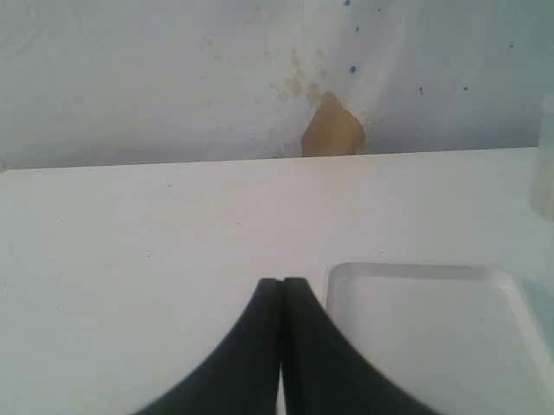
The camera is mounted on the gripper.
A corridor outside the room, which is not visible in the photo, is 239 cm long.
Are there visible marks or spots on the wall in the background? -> Yes, there are visible spots on the wall.
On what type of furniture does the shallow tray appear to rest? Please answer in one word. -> Table
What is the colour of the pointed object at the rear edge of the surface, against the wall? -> The pointed object is brown.
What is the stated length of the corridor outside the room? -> 239 cm
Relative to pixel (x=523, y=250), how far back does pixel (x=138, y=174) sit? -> Roughly 21.5 cm
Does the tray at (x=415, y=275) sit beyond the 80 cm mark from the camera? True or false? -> False
